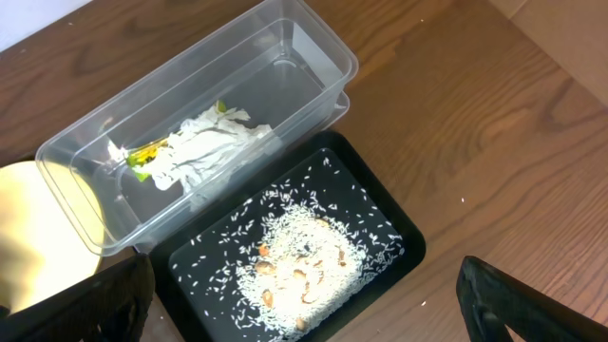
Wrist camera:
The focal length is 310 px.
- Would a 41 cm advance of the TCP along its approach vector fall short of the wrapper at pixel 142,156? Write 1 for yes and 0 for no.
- 0
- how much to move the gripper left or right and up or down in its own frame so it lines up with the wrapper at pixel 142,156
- left 19 cm and down 7 cm
